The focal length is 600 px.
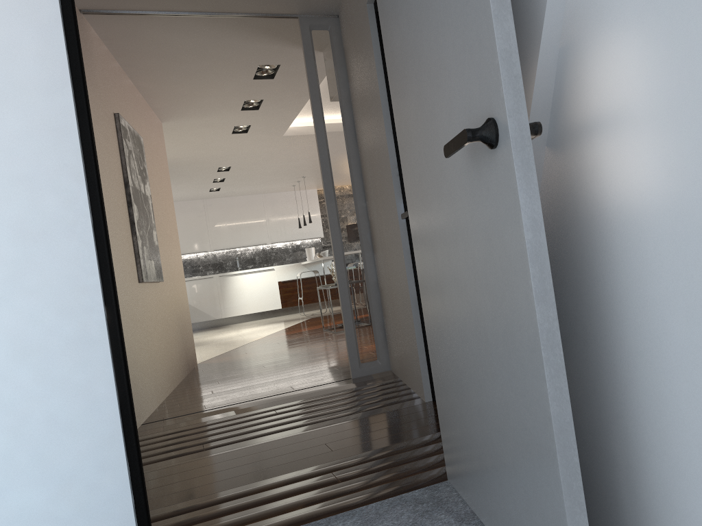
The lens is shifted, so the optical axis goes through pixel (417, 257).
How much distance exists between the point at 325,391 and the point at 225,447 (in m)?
1.03

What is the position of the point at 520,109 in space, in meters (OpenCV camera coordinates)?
(0.19, -0.27, 1.09)

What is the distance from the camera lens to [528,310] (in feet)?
3.68

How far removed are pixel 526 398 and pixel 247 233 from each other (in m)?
11.5

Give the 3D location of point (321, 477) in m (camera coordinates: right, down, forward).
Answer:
(-0.35, 0.81, 2.21)

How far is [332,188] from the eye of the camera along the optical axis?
13.5 feet

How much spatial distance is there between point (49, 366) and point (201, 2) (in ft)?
9.44

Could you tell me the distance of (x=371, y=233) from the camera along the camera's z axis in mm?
4141

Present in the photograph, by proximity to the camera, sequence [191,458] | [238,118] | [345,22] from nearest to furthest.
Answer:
[191,458] < [345,22] < [238,118]

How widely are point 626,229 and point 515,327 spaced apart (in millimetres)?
283

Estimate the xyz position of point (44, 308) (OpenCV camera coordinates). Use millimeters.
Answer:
(-957, 132, 1547)

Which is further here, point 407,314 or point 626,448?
point 407,314

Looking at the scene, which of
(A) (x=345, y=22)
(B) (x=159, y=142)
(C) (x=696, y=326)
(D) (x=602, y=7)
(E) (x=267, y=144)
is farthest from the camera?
(E) (x=267, y=144)

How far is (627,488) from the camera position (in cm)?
121

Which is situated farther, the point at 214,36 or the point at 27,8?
the point at 214,36

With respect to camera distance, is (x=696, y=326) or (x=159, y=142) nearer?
(x=696, y=326)

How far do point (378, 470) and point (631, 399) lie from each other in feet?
4.23

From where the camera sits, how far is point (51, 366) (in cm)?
155

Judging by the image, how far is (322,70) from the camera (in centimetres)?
416

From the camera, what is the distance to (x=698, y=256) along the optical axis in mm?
906

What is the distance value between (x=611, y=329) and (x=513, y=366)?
211mm

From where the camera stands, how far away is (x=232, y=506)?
2.06 metres

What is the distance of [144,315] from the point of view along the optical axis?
4.10m
